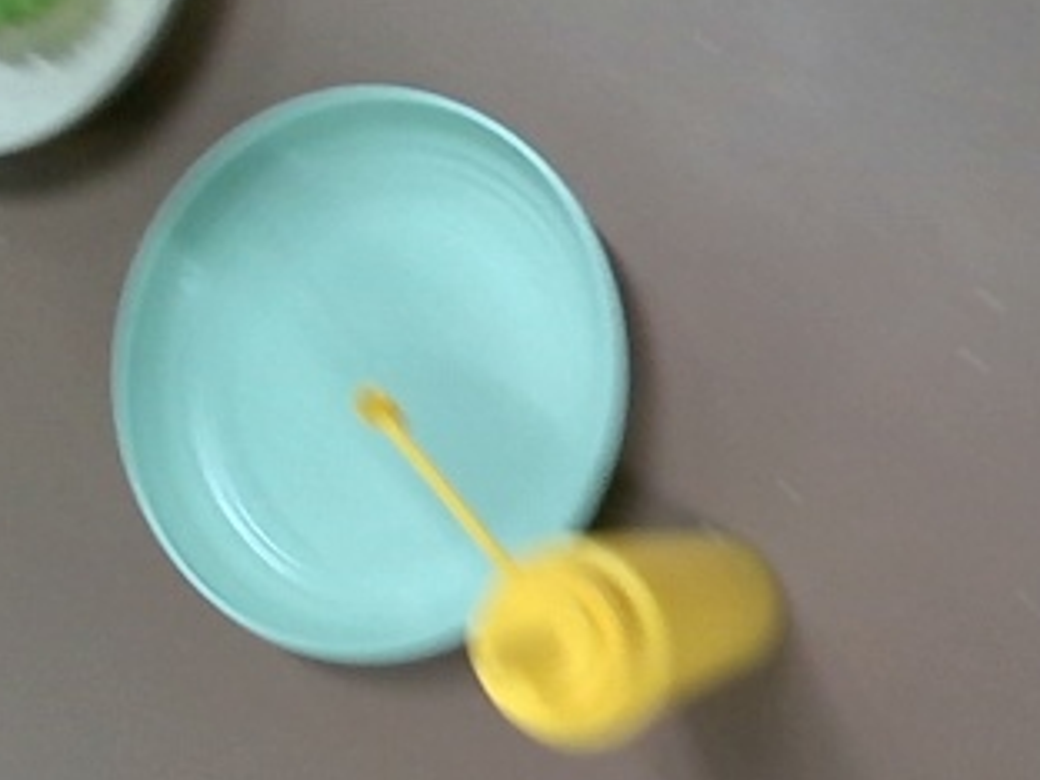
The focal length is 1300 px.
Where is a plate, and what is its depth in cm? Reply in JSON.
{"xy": [368, 235], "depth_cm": 46.9}
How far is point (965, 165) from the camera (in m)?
0.415
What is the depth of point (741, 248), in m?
0.436
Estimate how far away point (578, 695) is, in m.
0.287
